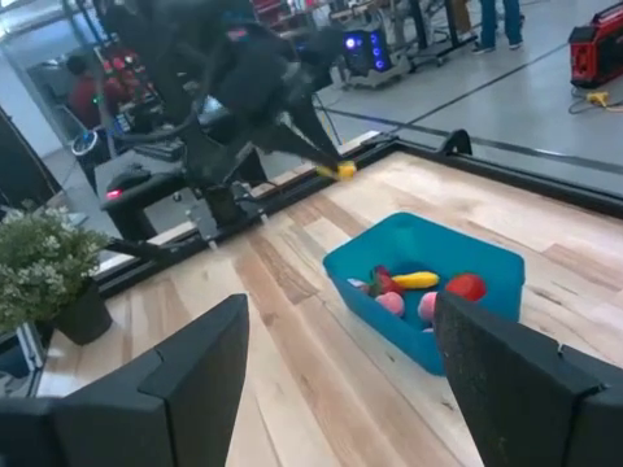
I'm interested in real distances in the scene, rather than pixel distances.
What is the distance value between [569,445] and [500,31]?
551.1 cm

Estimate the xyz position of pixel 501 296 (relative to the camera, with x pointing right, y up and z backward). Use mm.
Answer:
(167, -55, -371)

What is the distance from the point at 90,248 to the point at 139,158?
83.2 centimetres

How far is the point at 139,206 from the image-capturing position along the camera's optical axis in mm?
1082

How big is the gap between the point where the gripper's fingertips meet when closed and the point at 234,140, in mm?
322

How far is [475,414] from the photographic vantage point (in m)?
0.086

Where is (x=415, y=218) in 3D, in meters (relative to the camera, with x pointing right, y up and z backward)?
(0.124, 0.018, -0.502)

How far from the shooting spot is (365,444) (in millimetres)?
352

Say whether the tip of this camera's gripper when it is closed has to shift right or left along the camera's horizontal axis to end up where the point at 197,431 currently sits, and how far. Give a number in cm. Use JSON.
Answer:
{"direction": "left", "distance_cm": 2.7}

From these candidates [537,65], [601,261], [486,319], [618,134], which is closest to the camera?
[486,319]

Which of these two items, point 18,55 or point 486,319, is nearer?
point 486,319

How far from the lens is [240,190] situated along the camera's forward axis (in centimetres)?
86.5

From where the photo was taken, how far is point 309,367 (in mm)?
447

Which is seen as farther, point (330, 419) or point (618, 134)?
point (618, 134)

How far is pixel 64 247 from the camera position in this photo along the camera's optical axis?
0.558 m

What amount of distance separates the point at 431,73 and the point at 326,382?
4.872 m

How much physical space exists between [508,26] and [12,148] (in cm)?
546.0

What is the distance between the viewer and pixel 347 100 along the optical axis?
16.264ft

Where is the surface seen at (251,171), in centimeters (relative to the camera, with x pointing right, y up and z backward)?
(-17.6, 17.9, -122.1)

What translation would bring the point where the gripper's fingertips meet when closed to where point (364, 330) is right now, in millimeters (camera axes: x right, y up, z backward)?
(50, -88, -358)

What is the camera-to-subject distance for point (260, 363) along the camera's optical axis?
18.71 inches

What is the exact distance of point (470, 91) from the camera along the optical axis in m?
3.784

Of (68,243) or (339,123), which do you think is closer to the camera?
(68,243)

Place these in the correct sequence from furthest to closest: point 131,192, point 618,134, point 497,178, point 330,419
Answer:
point 618,134, point 131,192, point 497,178, point 330,419

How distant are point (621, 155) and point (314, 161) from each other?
2.451m

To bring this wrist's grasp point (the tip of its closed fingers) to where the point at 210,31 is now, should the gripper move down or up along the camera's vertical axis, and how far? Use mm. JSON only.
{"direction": "up", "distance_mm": 188}

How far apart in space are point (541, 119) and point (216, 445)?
330.5cm
